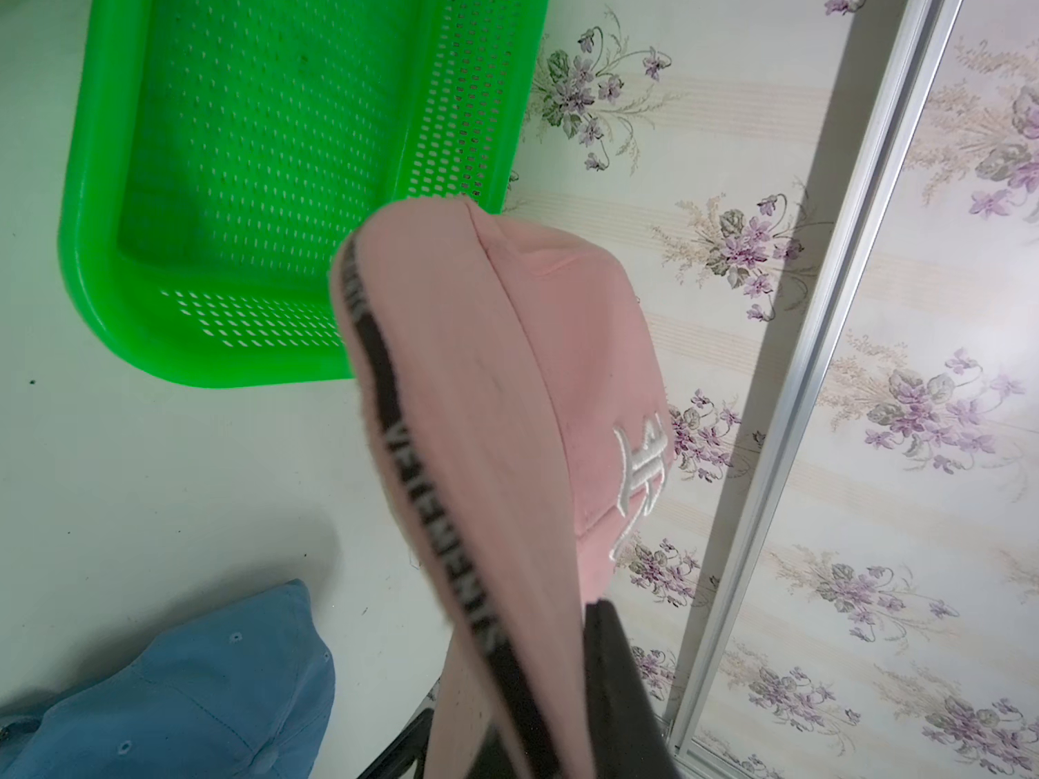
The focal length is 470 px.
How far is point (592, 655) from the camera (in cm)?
7.6
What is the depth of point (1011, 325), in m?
0.37
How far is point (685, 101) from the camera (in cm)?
41.2
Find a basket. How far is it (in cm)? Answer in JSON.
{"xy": [302, 87], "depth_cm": 32.6}
